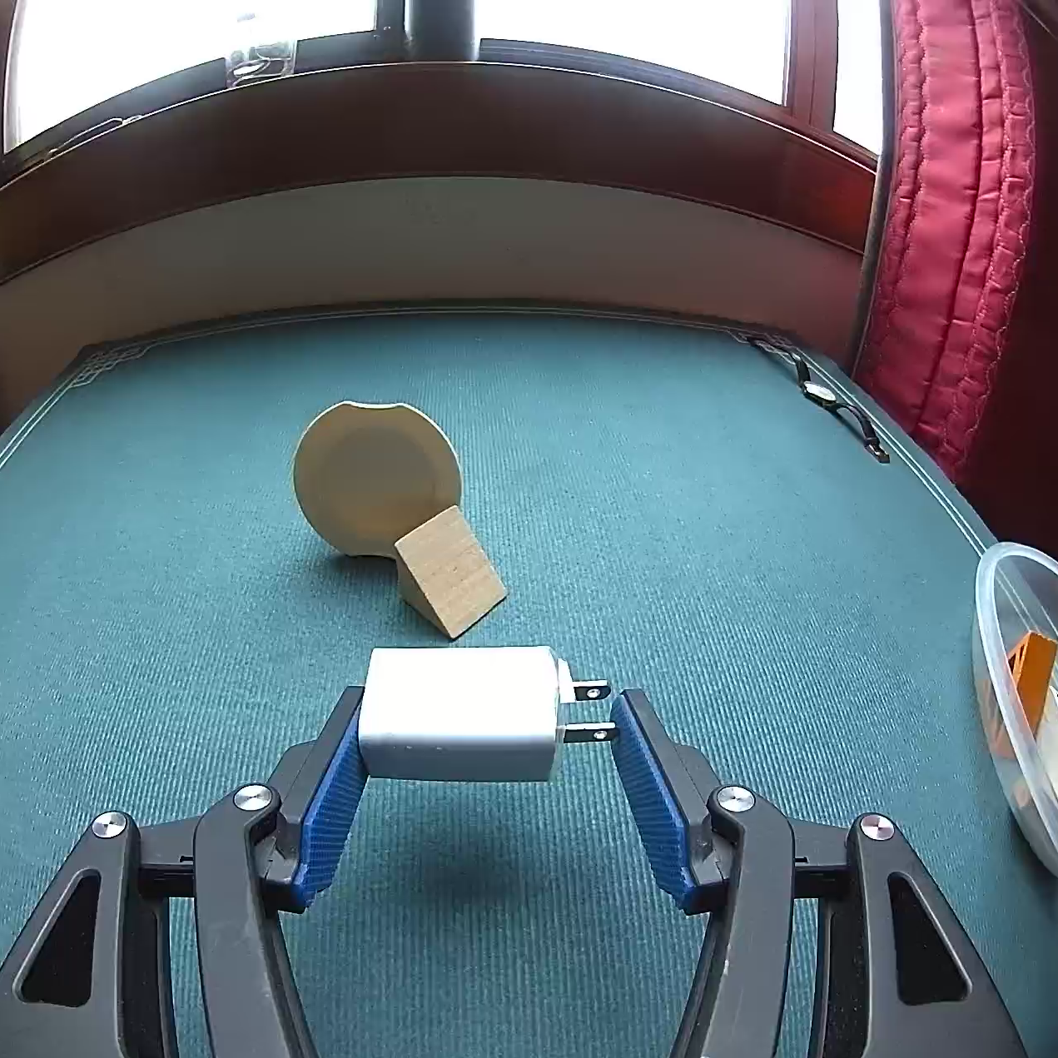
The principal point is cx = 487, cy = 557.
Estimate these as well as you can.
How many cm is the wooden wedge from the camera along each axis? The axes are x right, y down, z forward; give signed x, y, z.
(-1.3, 0.3, 18.3)
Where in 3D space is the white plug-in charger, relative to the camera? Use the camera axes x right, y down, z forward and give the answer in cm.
(-0.6, 3.3, 10.2)
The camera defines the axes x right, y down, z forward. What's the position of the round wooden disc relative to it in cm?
(-4.5, -3.2, 19.0)
